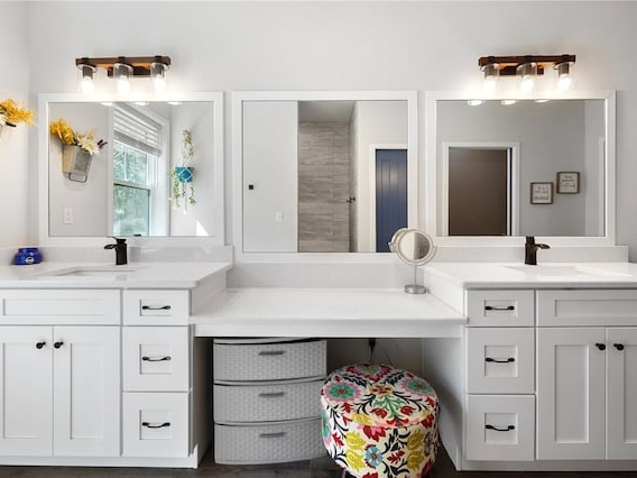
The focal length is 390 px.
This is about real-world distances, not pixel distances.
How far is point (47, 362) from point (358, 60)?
2.00 metres

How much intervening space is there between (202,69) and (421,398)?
1922 mm

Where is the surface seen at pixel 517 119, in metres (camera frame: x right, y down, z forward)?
(1.06, -0.64, 2.07)

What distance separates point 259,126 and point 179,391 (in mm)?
1336

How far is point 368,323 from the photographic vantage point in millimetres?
1542

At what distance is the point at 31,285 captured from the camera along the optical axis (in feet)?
4.97

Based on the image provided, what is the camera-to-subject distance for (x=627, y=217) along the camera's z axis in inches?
82.3

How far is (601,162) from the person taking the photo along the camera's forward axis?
2.08 meters

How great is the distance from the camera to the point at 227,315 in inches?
61.2

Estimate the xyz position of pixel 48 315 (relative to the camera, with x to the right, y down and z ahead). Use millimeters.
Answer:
(-1062, 302, 1530)

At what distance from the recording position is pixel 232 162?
2.09 meters

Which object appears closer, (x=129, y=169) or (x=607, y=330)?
(x=607, y=330)

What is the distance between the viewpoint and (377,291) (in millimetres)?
2039

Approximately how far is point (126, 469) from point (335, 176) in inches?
63.5

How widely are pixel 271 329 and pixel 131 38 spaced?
1.72 m

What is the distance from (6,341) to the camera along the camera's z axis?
1.54 meters

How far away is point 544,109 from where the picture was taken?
2072 millimetres

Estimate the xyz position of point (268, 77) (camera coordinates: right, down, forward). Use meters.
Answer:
(-0.27, -0.86, 2.07)

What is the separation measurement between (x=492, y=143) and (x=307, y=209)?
1048mm

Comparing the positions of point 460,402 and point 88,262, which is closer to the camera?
point 460,402
